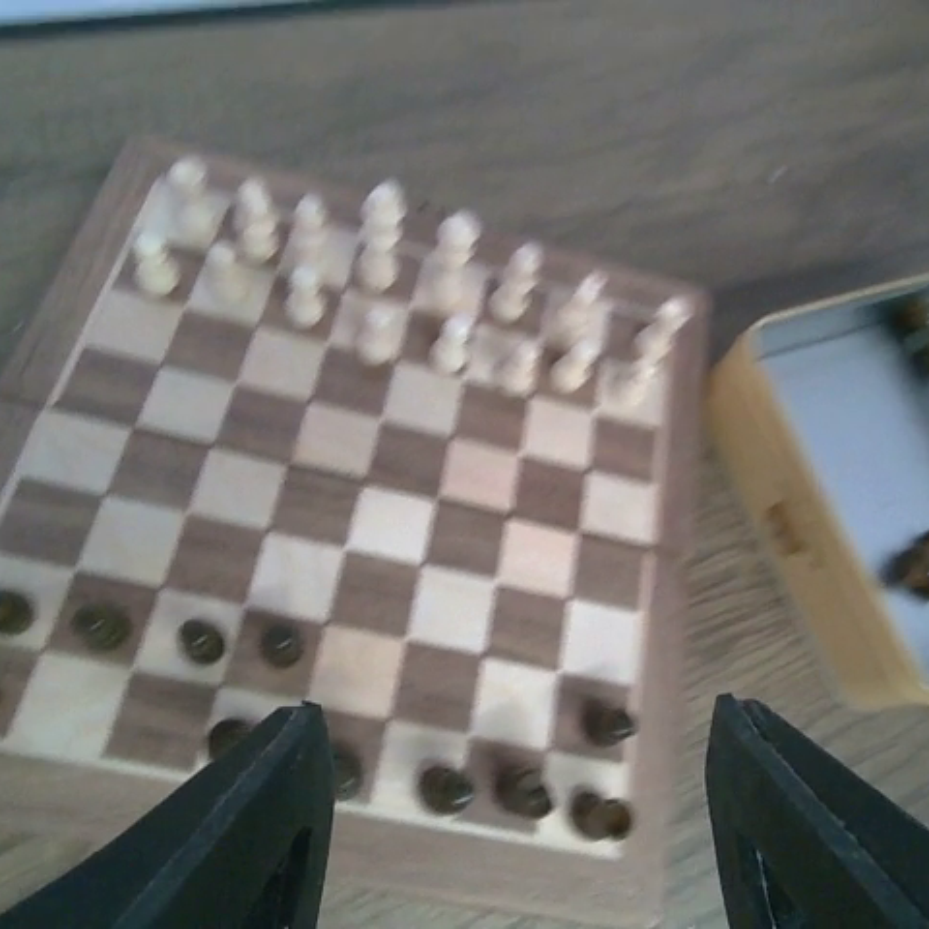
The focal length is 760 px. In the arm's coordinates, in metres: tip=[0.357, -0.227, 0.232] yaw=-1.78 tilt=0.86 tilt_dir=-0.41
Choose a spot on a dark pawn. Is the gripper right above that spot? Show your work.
Dark pawn: at (446, 788)
Spot straight below the gripper: (401, 780)
Gap right in the image ≈ 0.015 m
Gap up in the image ≈ -0.003 m
Image right, in the arm's axes = (cos(yaw), sin(yaw)) = (cos(-1.78), sin(-1.78)) = (-0.208, -0.978)
Image up, in the arm's axes = (-sin(yaw), cos(yaw)) = (0.978, -0.208)
Move = gap right × image right + gap up × image up = 0.015 × (-0.208, -0.978) + (-0.003) × (0.978, -0.208) = (-0.006, -0.014) m
Goal = tip + move = (0.357, -0.227) + (-0.006, -0.014) = (0.351, -0.241) m
Distance to move = √((-0.006)² + (-0.014)²) = 0.015 m
Lined up (within 0.02 m)? 0.015 < 0.02, so yes
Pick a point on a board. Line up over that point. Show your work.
Board: at (184, 455)
Spot straight below the gripper: (401, 780)
Gap right in the image ≈ -0.091 m
Gap up in the image ≈ 0.118 m
Image right, in the arm's axes = (cos(yaw), sin(yaw)) = (cos(-1.78), sin(-1.78)) = (-0.208, -0.978)
Image up, in the arm's axes = (-sin(yaw), cos(yaw)) = (0.978, -0.208)
Move = gap right × image right + gap up × image up = -0.091 × (-0.208, -0.978) + 0.118 × (0.978, -0.208) = (0.134, 0.064) m
Goal = tip + move = (0.357, -0.227) + (0.134, 0.064) = (0.491, -0.163) m
Distance to move = √(0.134² + 0.064²) = 0.148 m
Lined up before moving (within 0.02 m)? 0.148 ≥ 0.02, so no
